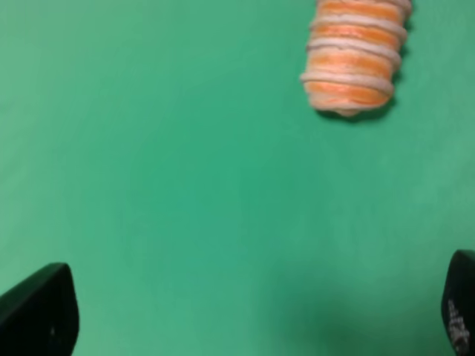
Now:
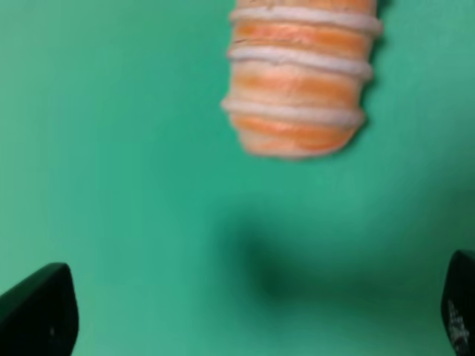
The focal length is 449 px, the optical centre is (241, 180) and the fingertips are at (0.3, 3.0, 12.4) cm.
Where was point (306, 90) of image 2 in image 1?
[359, 65]
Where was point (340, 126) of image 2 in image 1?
[380, 90]
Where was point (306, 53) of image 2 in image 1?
[361, 41]
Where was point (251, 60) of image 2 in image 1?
[324, 46]
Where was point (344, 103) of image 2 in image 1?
[383, 76]
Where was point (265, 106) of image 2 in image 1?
[331, 74]
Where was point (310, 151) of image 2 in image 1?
[359, 105]
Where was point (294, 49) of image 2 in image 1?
[353, 39]
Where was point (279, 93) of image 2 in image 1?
[341, 66]
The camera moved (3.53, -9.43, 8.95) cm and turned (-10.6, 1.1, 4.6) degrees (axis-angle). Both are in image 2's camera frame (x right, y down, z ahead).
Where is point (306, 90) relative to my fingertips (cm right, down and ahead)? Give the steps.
Match in image 1: (359, 65)
Lens distortion: small
Corrected for the turn = (359, 65) rotated by (10.6, -1.1, -4.6) degrees = (344, -38)
Disparity in y = -38 − 90 = -128 px
Pixels from centre = -38 − 180 = -218 px
Depth = (focal length × move down − pixels from centre × move ahead) / disparity = (449 × (-9.43) − (-218) × 8.95) / (-128) = (-4234.07 − (-1951.1)) / (-128) = -2282.97 / (-128) = 17.8 cm
Right of the camera = (x − centre x) × depth / focal length = (306 − 241) × 17.8 / 449 = 2.6 cm
Down from the camera = (y − centre y) × depth / focal length = (90 − 180) × 17.8 / 449 = -3.6 cm
From the fingertips = (right, down, depth) − fingertips = (2.6, -3.6, 17.8) − (0.3, 3.0, 12.4) = (2.3, -6.6, 5.4) cm
Would the fingertips close on that exact spot? no
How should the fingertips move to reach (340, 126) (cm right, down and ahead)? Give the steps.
Match in image 1: (380, 90)
Lens distortion: small
Corrected for the turn = (380, 90) rotated by (10.6, -1.1, -4.6) degrees = (367, -11)
Disparity in y = -11 − 126 = -137 px
Pixels from centre = -11 − 180 = -191 px
Depth = (focal length × move down − pixels from centre × move ahead) / disparity = (449 × (-9.43) − (-191) × 8.95) / (-137) = (-4234.07 − (-1709.45)) / (-137) = -2524.62 / (-137) = 18.4 cm
Right of the camera = (x − centre x) × depth / focal length = (340 − 241) × 18.4 / 449 = 4.1 cm
Down from the camera = (y − centre y) × depth / focal length = (126 − 180) × 18.4 / 449 = -2.2 cm
From the fingertips = (right, down, depth) − fingertips = (4.1, -2.2, 18.4) − (0.3, 3.0, 12.4) = (3.8, -5.2, 6.0) cm
Would the fingertips close on that exact spot? no
